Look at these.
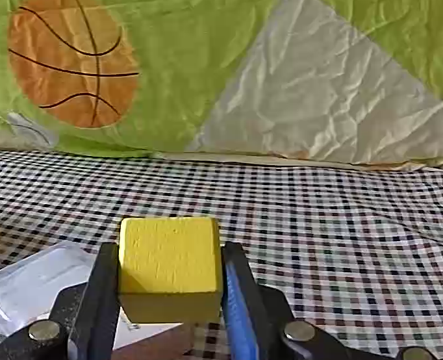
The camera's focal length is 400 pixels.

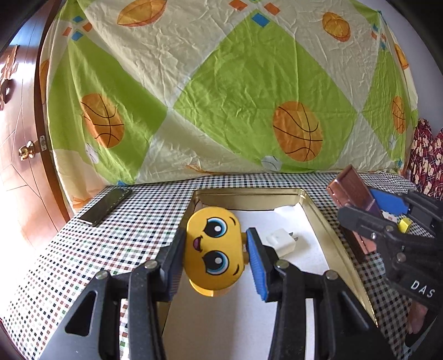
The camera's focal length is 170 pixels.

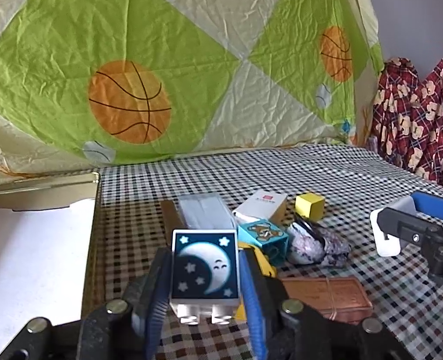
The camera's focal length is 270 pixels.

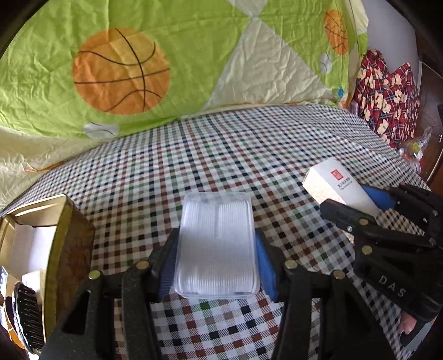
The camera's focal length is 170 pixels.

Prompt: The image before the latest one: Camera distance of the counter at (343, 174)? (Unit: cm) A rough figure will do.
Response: Around 49 centimetres

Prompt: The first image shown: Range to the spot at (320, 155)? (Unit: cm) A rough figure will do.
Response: Around 45 centimetres

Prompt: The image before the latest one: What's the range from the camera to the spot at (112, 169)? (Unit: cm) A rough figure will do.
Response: Around 49 centimetres

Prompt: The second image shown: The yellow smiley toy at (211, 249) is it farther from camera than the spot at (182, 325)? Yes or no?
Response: No

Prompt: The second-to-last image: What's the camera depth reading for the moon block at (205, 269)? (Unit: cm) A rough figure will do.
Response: Around 11 centimetres

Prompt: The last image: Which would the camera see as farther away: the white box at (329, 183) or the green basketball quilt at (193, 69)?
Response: The green basketball quilt

